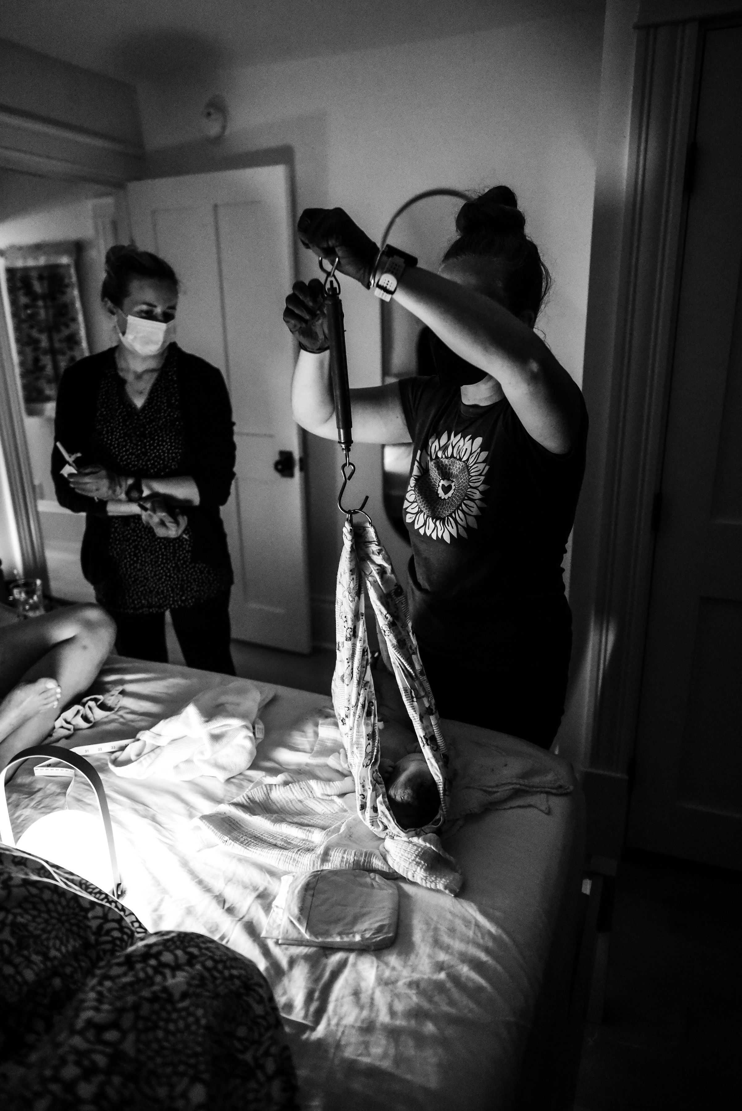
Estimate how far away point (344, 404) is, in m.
0.91
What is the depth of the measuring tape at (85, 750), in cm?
136.9
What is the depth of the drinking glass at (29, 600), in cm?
305.9
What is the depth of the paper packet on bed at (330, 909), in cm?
95.2
